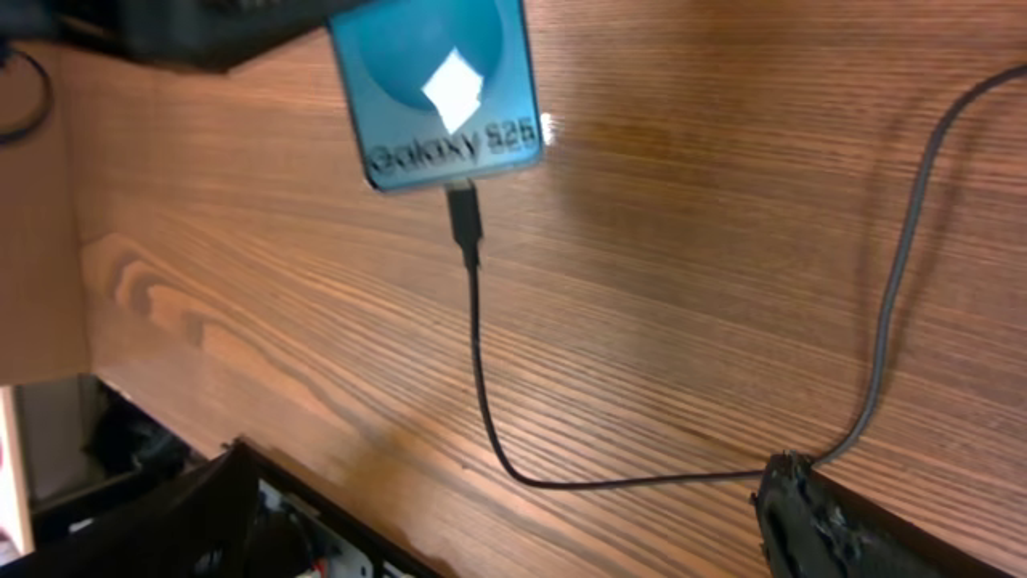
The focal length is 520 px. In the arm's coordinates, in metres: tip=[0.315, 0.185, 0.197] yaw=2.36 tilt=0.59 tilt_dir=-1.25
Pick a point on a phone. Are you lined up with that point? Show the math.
Phone: at (434, 55)
Where the gripper would land: (717, 297)
Error right in the picture ≈ -0.076 m
Error up in the picture ≈ 0.099 m
Picture right, in the arm's axes = (cos(yaw), sin(yaw)) = (cos(2.36), sin(2.36)) = (-0.710, 0.704)
Picture up, in the arm's axes = (-sin(yaw), cos(yaw)) = (-0.704, -0.710)
Move = error right × picture right + error up × picture up = -0.076 × (-0.710, 0.704) + 0.099 × (-0.704, -0.710) = (-0.016, -0.124) m
New position = tip + move = (0.315, 0.185) + (-0.016, -0.124) = (0.299, 0.061) m
Length of the move = √((-0.016)² + (-0.124)²) = 0.125 m
Lined up (within 0.02 m)? 0.125 ≥ 0.02, so no
